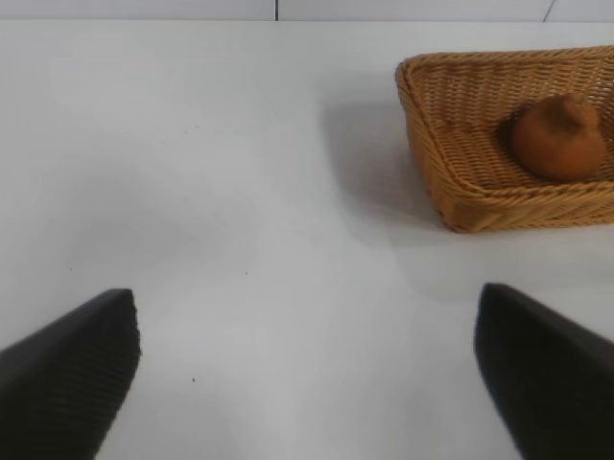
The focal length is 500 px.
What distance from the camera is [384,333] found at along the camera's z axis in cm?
38.8

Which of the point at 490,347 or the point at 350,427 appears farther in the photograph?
the point at 350,427

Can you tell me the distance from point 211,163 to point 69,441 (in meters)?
0.418

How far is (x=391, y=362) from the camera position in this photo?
1.223 feet

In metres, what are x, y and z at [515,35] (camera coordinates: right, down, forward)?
(0.282, -0.253, 0.696)

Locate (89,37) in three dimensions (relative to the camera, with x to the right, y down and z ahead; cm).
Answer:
(-27.6, -22.2, 61.8)

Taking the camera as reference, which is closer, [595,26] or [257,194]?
[257,194]

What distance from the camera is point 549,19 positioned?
28.55 inches

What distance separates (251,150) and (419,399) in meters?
0.288

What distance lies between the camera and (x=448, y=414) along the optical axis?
0.352 meters

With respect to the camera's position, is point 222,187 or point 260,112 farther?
point 260,112

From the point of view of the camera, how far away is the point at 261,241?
1.433 feet

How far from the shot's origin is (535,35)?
700 millimetres

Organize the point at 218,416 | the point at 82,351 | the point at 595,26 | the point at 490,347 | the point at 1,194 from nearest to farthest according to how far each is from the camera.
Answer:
the point at 82,351, the point at 490,347, the point at 218,416, the point at 1,194, the point at 595,26

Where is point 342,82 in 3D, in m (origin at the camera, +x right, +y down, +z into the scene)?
(0.036, -0.162, 0.599)

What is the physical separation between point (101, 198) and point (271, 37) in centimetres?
32.3

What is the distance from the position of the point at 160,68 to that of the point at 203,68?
5.0cm

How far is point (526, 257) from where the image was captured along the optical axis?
1.464 feet

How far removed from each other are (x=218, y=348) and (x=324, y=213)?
0.160 metres

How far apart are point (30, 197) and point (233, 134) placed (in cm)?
19.9

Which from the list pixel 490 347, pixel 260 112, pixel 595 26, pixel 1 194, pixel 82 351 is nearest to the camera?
pixel 82 351

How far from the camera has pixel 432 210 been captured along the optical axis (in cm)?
47.6

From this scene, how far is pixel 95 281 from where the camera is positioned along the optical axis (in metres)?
0.399
